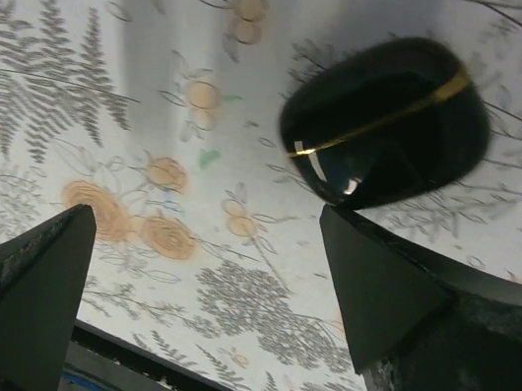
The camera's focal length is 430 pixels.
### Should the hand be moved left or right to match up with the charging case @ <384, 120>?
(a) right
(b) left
a

